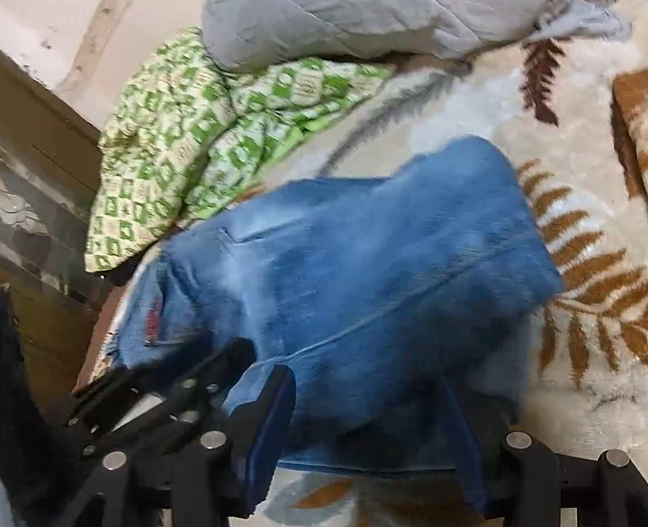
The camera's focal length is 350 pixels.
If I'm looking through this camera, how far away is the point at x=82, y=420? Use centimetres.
13.8 cm.

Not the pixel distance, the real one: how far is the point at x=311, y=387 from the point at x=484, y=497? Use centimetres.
Approximately 9.0 cm.

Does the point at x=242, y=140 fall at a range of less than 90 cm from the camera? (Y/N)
Y.

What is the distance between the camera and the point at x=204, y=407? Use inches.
It's about 5.6 in away.

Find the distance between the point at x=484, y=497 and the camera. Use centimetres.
Roughly 5.7 cm from the viewpoint.

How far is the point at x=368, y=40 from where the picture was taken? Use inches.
Around 12.9 in.

